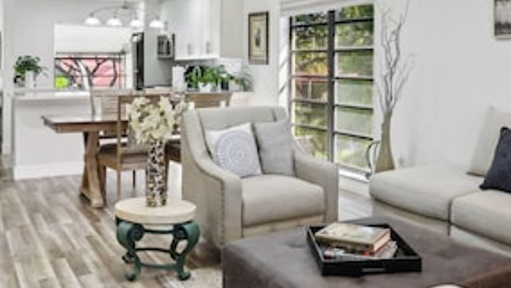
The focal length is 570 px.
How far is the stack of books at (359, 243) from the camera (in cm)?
254.9
